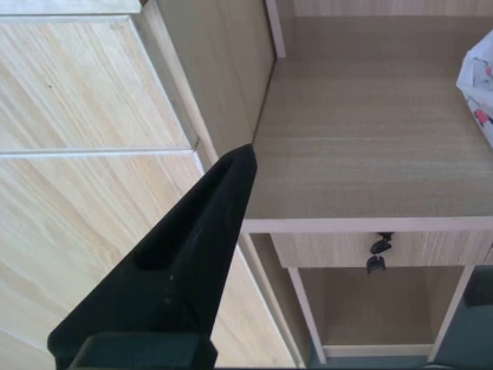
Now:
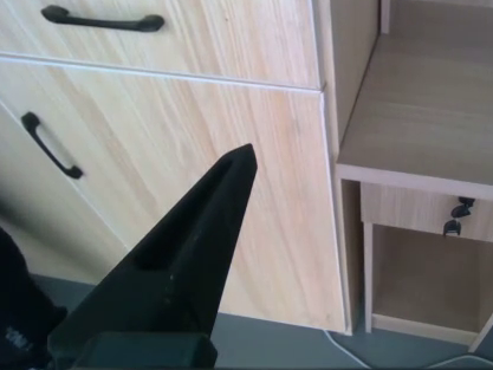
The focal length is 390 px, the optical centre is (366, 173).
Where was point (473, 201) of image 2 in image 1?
[391, 234]
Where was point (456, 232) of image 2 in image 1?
[380, 266]
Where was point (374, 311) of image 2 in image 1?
[323, 343]
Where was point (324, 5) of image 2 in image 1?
[169, 57]
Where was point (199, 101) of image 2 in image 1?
[49, 177]
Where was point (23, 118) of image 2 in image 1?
out of view
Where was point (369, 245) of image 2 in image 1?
[299, 286]
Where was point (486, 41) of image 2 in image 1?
[389, 54]
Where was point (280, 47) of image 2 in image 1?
[129, 110]
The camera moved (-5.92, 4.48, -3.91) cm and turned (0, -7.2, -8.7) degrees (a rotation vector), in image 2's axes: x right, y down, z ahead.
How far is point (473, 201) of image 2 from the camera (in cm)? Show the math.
Match in image 1: (391, 234)
Lens distortion: small
Without the rotation = (391, 234) rotated by (0, 7.2, 8.7) degrees = (431, 242)
Shift in x = 431 - 473 = -42 px
Pixels from centre = 431 - 366 = 65 px
Depth = (focal length × move right - pixels from centre × move ahead) / shift = (390 × (-5.92) - 65 × (-3.91)) / (-42) = (-2308.8 - (-254.15)) / (-42) = -2054.65 / (-42) = 48.9 cm
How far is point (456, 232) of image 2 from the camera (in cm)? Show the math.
Match in image 1: (380, 266)
Lens distortion: small
Without the rotation = (380, 266) rotated by (0, 7.2, 8.7) degrees = (415, 272)
Shift in x = 415 - 456 = -41 px
Pixels from centre = 415 - 366 = 49 px
Depth = (focal length × move right - pixels from centre × move ahead) / shift = (390 × (-5.92) - 49 × (-3.91)) / (-41) = (-2308.8 - (-191.59)) / (-41) = -2117.21 / (-41) = 51.6 cm
